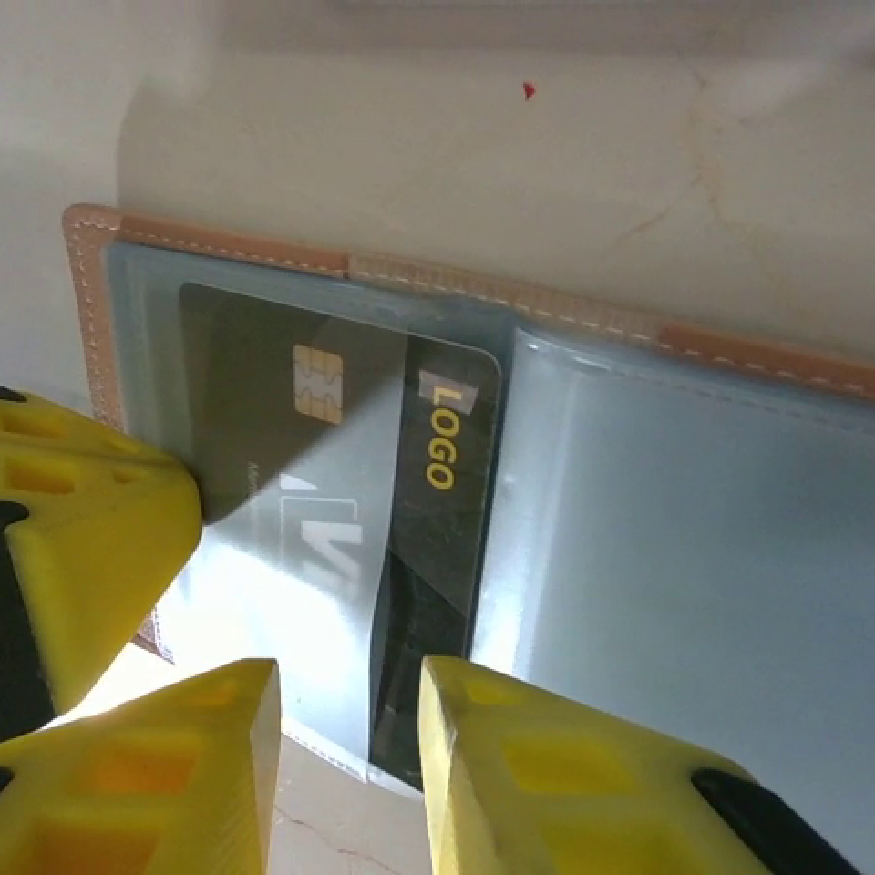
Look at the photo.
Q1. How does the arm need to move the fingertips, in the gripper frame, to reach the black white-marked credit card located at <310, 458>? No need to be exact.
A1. About 1 cm to the left, 2 cm up and 4 cm forward.

